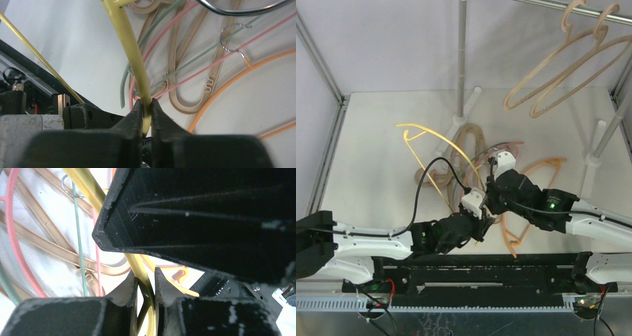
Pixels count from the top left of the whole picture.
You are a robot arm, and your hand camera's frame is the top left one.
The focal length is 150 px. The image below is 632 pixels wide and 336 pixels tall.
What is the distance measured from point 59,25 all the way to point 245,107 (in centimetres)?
46.9

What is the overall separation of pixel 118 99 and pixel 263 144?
0.944 feet

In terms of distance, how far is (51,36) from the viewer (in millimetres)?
397

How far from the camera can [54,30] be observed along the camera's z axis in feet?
1.30

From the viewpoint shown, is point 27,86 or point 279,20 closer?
point 279,20

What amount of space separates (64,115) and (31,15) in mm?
461

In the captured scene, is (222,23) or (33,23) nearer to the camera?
(222,23)

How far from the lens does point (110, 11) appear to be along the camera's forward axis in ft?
0.26

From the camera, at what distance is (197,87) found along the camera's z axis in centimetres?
29.0

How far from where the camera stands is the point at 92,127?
0.12 m

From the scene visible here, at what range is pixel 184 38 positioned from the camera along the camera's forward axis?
11.78 inches

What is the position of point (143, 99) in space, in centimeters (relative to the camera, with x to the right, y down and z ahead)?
(-0.4, 1.3, 12.5)

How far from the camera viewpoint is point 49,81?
1.319ft

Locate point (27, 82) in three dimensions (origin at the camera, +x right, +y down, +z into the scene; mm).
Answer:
(-323, -4, 396)

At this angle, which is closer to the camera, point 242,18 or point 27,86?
point 242,18

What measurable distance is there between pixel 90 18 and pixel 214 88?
0.33m

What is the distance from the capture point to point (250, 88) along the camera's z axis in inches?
10.49
